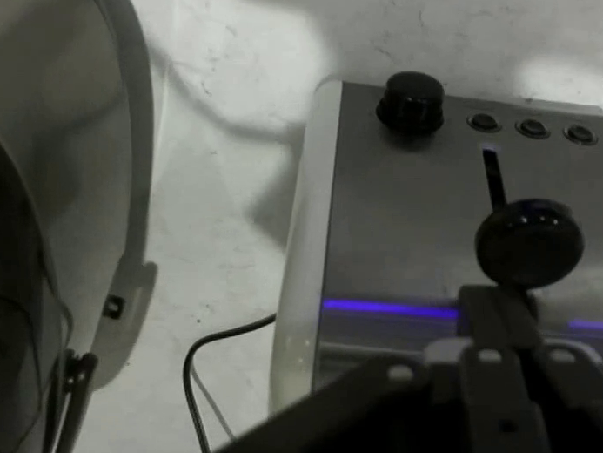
<question>What's the depth of the round black knob seen at [529, 244] in this frame? Measure in mm. Roughly is fine. Spell it out.</question>
<answer>One hundred eighty-five millimetres</answer>
<question>Quick one: depth of the spot at pixel [398, 108]? Measure in mm. Roughly is fine. Spell it out.</question>
<answer>Two hundred sixty-nine millimetres</answer>
<question>Roughly how far is the spot at pixel [66, 193] from the spot at pixel [131, 68] in the actual scene? Measure in mm. Roughly is fine. Spell it out.</question>
<answer>One hundred seven millimetres</answer>
